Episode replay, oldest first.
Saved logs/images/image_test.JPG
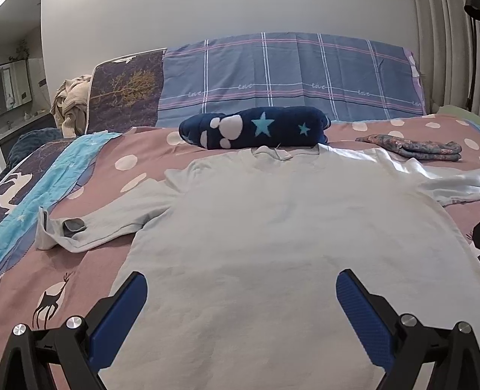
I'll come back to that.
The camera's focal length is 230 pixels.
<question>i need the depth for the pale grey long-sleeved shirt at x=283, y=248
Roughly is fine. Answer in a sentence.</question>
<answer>The z-distance from the camera to the pale grey long-sleeved shirt at x=283, y=248 is 25 cm.</answer>
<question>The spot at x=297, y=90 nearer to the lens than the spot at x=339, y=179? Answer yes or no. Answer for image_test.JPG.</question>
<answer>No.</answer>
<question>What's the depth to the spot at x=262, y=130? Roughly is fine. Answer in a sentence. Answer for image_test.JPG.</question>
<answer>The depth of the spot at x=262, y=130 is 52 cm.</answer>
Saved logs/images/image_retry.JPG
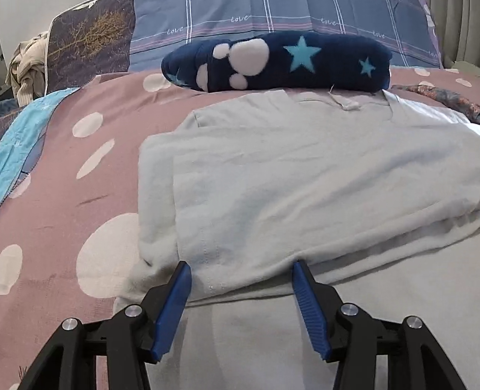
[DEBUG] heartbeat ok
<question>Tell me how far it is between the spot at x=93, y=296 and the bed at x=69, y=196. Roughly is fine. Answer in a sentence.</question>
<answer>Measured point to point, the spot at x=93, y=296 and the bed at x=69, y=196 are 15 cm apart.</answer>
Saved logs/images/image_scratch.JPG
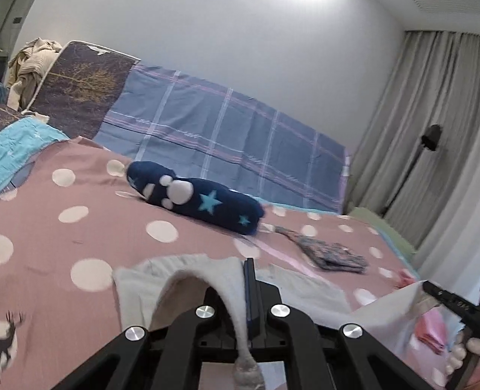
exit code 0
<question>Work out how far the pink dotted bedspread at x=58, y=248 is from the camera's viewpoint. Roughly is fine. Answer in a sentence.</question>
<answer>The depth of the pink dotted bedspread at x=58, y=248 is 29 cm.</answer>
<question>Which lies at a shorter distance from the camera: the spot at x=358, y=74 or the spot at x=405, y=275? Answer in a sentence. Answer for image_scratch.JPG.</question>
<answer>Of the spot at x=358, y=74 and the spot at x=405, y=275, the shallower in depth is the spot at x=405, y=275.</answer>
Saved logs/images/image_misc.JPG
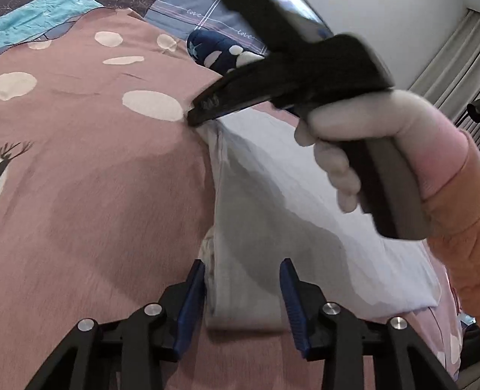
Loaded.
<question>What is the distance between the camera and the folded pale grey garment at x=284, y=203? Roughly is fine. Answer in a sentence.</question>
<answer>In this image, the depth of the folded pale grey garment at x=284, y=203 is roughly 19 cm.</answer>
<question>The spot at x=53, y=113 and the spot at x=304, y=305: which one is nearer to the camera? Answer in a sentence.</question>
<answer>Of the spot at x=304, y=305 and the spot at x=53, y=113, the one nearer the lens is the spot at x=304, y=305.</answer>
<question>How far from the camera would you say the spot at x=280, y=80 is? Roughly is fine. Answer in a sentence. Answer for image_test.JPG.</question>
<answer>The distance between the lens and the spot at x=280, y=80 is 104 cm.</answer>
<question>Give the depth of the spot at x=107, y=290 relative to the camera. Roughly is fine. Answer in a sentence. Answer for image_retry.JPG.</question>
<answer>Relative to the camera, the spot at x=107, y=290 sits at a depth of 12 cm.</answer>
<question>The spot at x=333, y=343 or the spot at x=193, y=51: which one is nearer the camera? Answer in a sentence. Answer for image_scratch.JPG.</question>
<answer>In the comparison between the spot at x=333, y=343 and the spot at x=193, y=51, the closer to the camera is the spot at x=333, y=343.</answer>
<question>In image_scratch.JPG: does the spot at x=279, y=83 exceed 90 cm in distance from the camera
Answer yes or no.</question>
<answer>Yes.</answer>
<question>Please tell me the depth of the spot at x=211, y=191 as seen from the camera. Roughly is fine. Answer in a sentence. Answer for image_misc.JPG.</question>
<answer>Measured from the camera, the spot at x=211, y=191 is 17 cm away.</answer>
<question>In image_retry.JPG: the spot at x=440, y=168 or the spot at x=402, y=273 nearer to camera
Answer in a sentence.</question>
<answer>From the camera's viewpoint, the closer of the spot at x=440, y=168 and the spot at x=402, y=273 is the spot at x=402, y=273.</answer>
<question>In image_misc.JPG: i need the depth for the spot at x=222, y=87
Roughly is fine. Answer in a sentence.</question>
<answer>Relative to the camera, the spot at x=222, y=87 sits at a depth of 13 cm.</answer>
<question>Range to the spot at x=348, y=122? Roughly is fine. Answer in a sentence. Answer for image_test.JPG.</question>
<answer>The depth of the spot at x=348, y=122 is 91 cm.</answer>
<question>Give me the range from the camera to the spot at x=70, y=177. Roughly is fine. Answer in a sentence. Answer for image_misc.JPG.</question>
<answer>The distance from the camera to the spot at x=70, y=177 is 12 cm.</answer>
